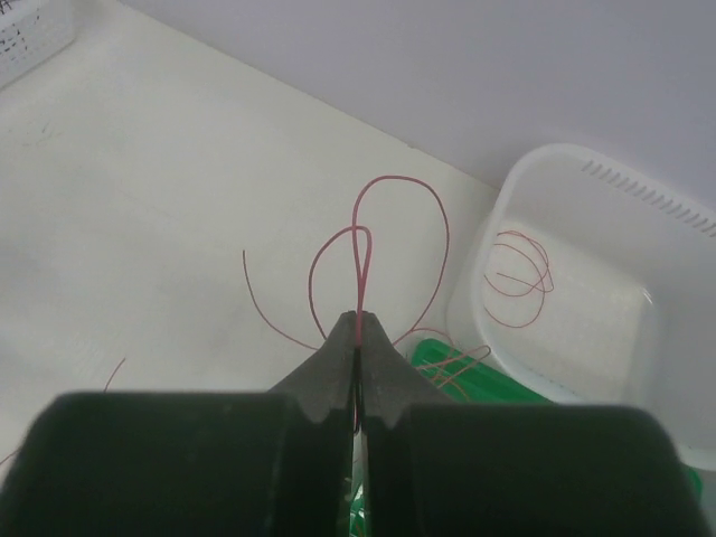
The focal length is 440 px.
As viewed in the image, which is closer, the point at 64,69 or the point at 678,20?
the point at 678,20

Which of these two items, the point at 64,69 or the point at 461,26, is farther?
the point at 64,69

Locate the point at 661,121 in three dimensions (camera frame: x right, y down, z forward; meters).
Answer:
(0.309, -0.156, 0.441)

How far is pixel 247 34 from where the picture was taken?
57.7cm

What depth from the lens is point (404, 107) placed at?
1.897ft

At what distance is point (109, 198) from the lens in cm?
54.3

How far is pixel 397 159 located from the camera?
632 millimetres

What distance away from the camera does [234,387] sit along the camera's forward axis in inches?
19.81

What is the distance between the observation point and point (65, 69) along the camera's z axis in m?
0.584

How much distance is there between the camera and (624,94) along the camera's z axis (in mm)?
432

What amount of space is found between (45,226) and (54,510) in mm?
611

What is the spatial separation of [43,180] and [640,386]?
818 millimetres

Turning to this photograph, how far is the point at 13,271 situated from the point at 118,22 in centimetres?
38.0

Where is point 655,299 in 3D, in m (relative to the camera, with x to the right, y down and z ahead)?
(0.427, 0.036, 0.624)

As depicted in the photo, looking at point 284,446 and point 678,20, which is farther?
point 678,20

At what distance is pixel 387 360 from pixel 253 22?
23.24 inches

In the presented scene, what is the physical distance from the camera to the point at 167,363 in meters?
0.500

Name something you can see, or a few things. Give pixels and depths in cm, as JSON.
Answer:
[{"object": "white tub", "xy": [643, 191], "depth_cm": 51.1}]
